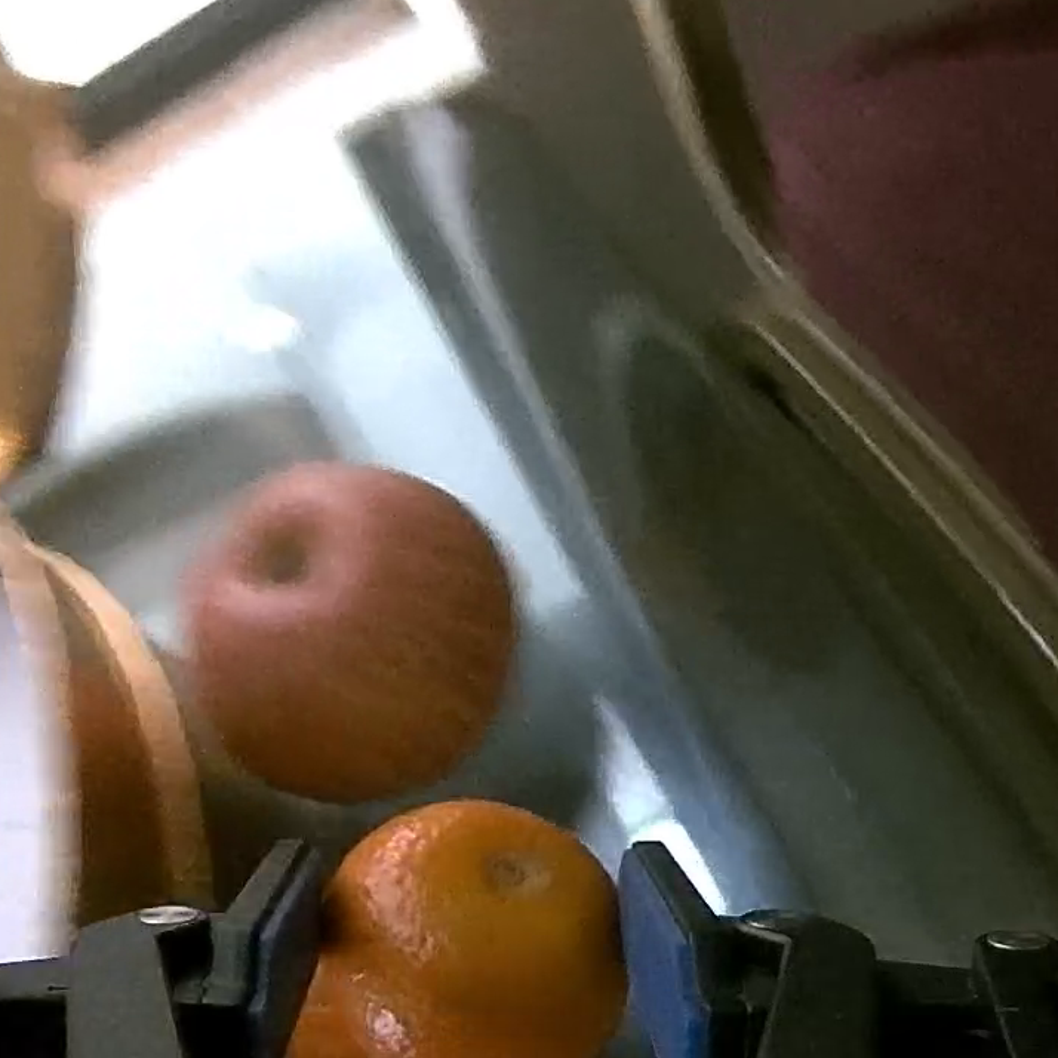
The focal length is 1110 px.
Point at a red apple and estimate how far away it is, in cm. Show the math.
Location: (350, 620)
Edge pixels: (329, 462), (373, 797)
Size in the image = √((373 - 329)² + (797 - 462)²) = 338 px
Actual size ≈ 7.5 cm
Distance from the camera = focal length × actual size / size in the image = 1110 × 7.5 / 338 = 24.6 cm
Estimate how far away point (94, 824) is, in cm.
20.2
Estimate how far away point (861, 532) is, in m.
0.296
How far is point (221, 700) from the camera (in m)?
0.232
